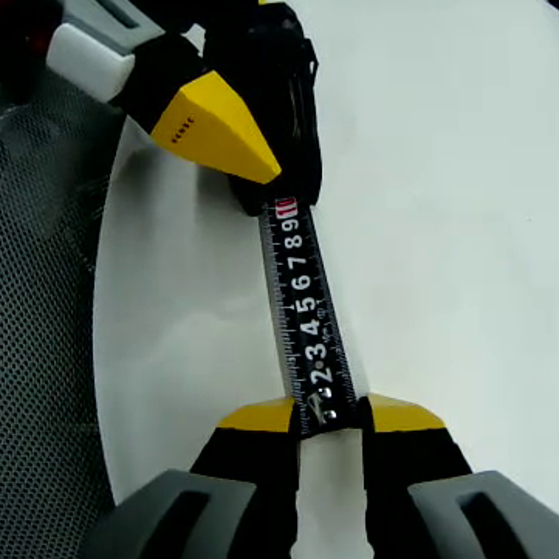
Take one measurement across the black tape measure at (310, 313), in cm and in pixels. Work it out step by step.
Actual size ≈ 2.4 cm
Edges: (274, 323), (333, 308)
Size in the image = √((333 − 274)² + (323 − 308)²) = 61 px
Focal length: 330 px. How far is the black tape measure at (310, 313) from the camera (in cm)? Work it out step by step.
Distance from the camera = focal length × actual size ÷ size in the image = 330 × 2.4 ÷ 61 = 13.0 cm
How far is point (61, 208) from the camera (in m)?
0.17
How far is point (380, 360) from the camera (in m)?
0.13
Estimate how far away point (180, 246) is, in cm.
16.2
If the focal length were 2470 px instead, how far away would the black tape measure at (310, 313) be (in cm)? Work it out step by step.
Distance from the camera = focal length × actual size ÷ size in the image = 2470 × 2.4 ÷ 61 = 97.2 cm
